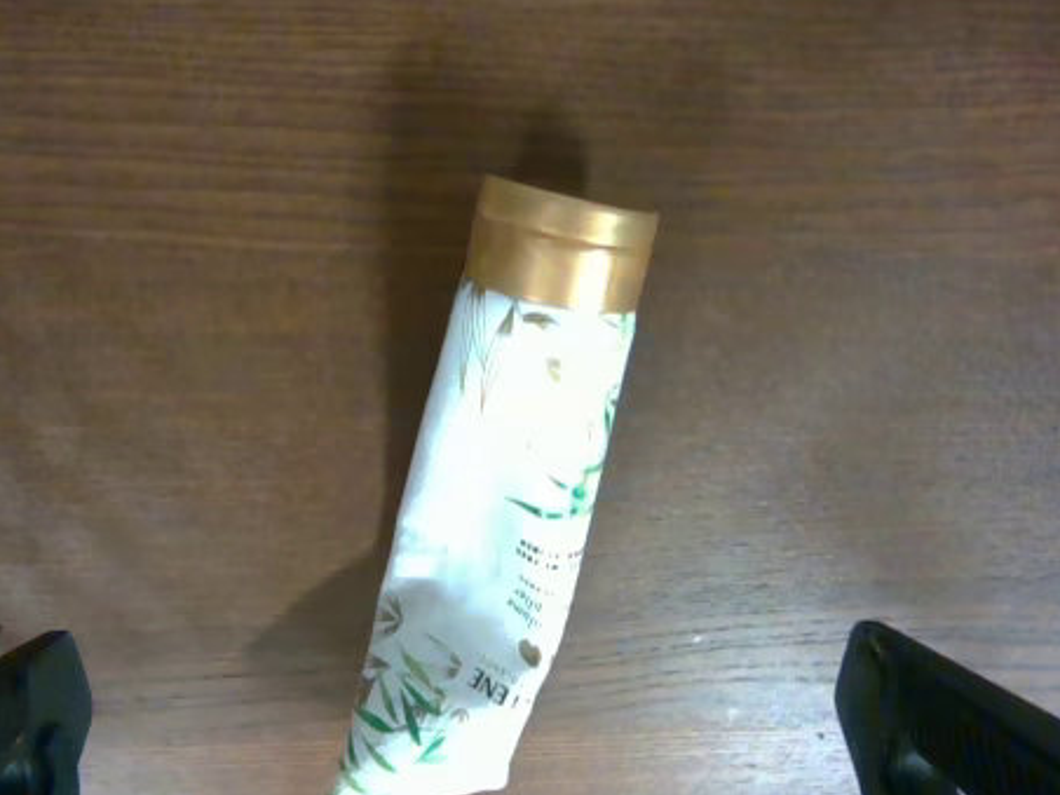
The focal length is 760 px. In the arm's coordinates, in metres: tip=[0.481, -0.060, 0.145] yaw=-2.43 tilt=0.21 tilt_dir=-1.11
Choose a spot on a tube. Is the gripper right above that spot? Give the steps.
Tube: pixel (517, 430)
Where the gripper would land: (442, 411)
Error right in the image: about 0.019 m
Error up in the image: about -0.001 m
Image right, in the arm's axes = (cos(yaw), sin(yaw)) = (cos(-2.43), sin(-2.43)) = (-0.757, -0.653)
Image up, in the arm's axes = (-sin(yaw), cos(yaw)) = (0.653, -0.757)
Move = error right * image right + error up * image up = 0.019 * (-0.757, -0.653) + (-0.001) * (0.653, -0.757) = (-0.015, -0.012) m
Goal = tip + move = (0.481, -0.060) + (-0.015, -0.012) = (0.466, -0.072) m
Length of the move = sqrt((-0.015)^2 + (-0.012)^2) = 0.019 m
Lined up (within 0.02 m)? 0.019 < 0.02, so yes
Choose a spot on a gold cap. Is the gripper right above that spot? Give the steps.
Gold cap: pixel (556, 254)
Where the gripper would land: (442, 411)
Error right in the image: about 0.027 m
Error up in the image: about 0.045 m
Image right, in the arm's axes = (cos(yaw), sin(yaw)) = (cos(-2.43), sin(-2.43)) = (-0.757, -0.653)
Image up, in the arm's axes = (-sin(yaw), cos(yaw)) = (0.653, -0.757)
Move = error right * image right + error up * image up = 0.027 * (-0.757, -0.653) + 0.045 * (0.653, -0.757) = (0.009, -0.052) m
Goal = tip + move = (0.481, -0.060) + (0.009, -0.052) = (0.490, -0.112) m
Length of the move = sqrt(0.009^2 + (-0.052)^2) = 0.053 m
Lined up (within 0.02 m)? 0.053 >= 0.02, so no
